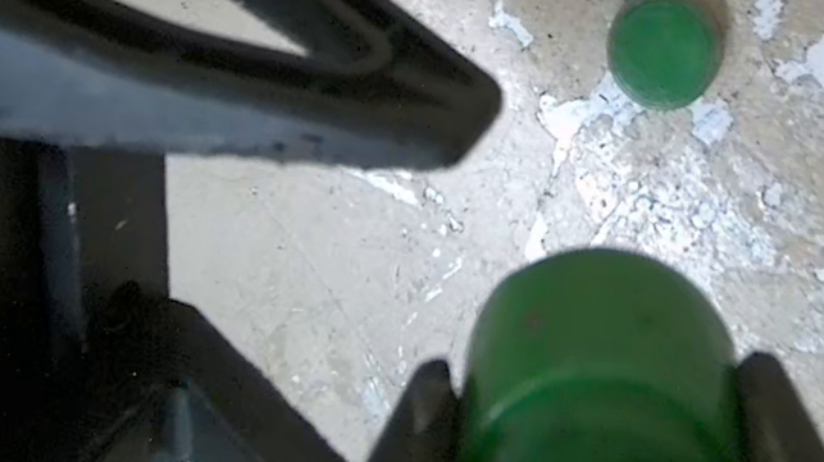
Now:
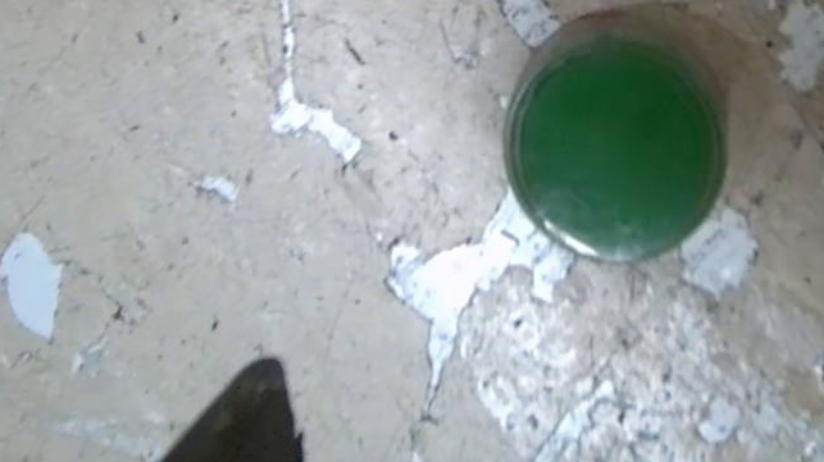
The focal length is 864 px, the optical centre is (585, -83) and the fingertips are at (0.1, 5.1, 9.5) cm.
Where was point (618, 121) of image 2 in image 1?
[665, 34]
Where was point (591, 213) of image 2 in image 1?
[645, 81]
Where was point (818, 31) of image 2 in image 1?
[774, 9]
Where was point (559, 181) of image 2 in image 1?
[630, 63]
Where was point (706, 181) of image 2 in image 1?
[707, 73]
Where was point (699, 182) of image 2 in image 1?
[702, 72]
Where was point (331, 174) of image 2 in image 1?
[515, 52]
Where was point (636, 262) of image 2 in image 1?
[666, 118]
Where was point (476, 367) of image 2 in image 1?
[576, 168]
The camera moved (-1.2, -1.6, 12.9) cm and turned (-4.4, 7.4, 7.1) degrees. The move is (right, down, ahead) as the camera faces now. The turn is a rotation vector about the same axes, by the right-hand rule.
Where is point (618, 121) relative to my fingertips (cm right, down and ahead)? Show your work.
Same point in image 1: (665, 34)
Lens distortion: small
With the camera's turn undone = (665, 34) rotated by (4.4, -7.4, -7.1) degrees = (563, -37)
Shift in y = -37 - 121 = -158 px
Pixels from centre = -37 - (-83) = 46 px
Depth = (focal length * move down - pixels from centre * move ahead) / shift = (864 * (-1.6) - 46 * 12.9) / (-158) = (-1382.4 - 593.4) / (-158) = -1975.8 / (-158) = 12.5 cm
Right of the camera ≈ 0.5 cm
Down from the camera ≈ 2.8 cm
Offset = (right, down, depth) - fingertips = (0.5, 2.8, 12.5) - (0.1, 5.1, 9.5) = (0.4, -2.3, 3.0) cm
Between the fingers? no
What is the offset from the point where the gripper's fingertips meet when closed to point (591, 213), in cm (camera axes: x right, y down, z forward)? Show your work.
Same point in image 1: (645, 81)
Lens distortion: small
With the camera's turn undone = (645, 81) rotated by (4.4, -7.4, -7.1) degrees = (549, 11)
Shift in y = 11 - 213 = -202 px
Pixels from centre = 11 - (-83) = 94 px
Depth = (focal length * move down - pixels from centre * move ahead) / shift = (864 * (-1.6) - 94 * 12.9) / (-202) = (-1382.4 - 1212.6) / (-202) = -2595 / (-202) = 12.8 cm
Right of the camera ≈ 0.1 cm
Down from the camera ≈ 4.1 cm
Offset = (right, down, depth) - fingertips = (0.1, 4.1, 12.8) - (0.1, 5.1, 9.5) = (0.0, -1.0, 3.3) cm
Between the fingers? no
